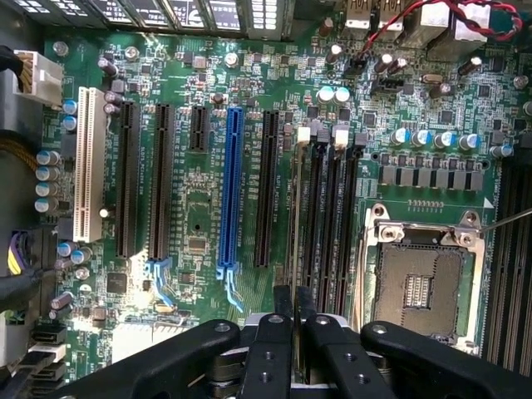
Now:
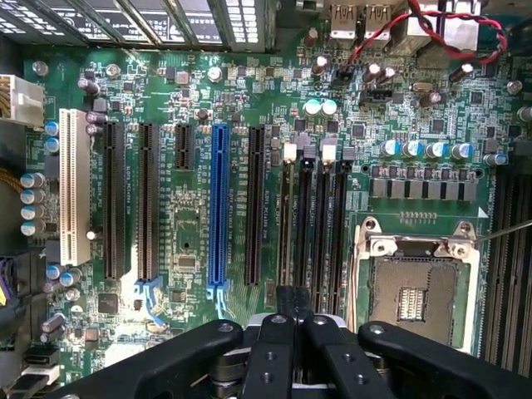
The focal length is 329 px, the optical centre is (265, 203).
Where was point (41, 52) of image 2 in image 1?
[62, 33]
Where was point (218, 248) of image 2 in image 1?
[229, 229]
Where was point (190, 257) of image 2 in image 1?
[201, 239]
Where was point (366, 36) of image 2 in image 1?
[380, 26]
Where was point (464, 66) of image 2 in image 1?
[473, 59]
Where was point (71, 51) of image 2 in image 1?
[91, 34]
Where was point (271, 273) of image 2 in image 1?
[280, 258]
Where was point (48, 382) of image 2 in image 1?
[55, 360]
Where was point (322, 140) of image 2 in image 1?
[335, 126]
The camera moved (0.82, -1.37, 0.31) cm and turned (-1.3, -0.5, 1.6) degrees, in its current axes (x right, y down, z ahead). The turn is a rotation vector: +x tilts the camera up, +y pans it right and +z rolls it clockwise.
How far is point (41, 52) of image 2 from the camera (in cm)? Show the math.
In image 1: (62, 33)
Lens distortion: small
Corrected for the turn = (62, 33) rotated by (1.3, 0.5, -1.6) degrees = (59, 30)
Disparity in y = 30 − 52 = -22 px
Pixels from centre = 30 − 203 = -173 px
Depth = (focal length × move down − pixels from centre × move ahead) ÷ disparity = (329 × (-1.37) − (-173) × 0.31) ÷ (-22) = (-450.73 − (-53.63)) ÷ (-22) = -397.1 ÷ (-22) = 18.1 cm
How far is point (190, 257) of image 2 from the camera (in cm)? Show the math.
In image 1: (201, 239)
Lens distortion: small
Corrected for the turn = (201, 239) rotated by (1.3, 0.5, -1.6) degrees = (205, 233)
Disparity in y = 233 − 257 = -24 px
Pixels from centre = 233 − 203 = 30 px
Depth = (focal length × move down − pixels from centre × move ahead) ÷ disparity = (329 × (-1.37) − 30 × 0.31) ÷ (-24) = (-450.73 − 9.3) ÷ (-24) = -460.03 ÷ (-24) = 19.2 cm
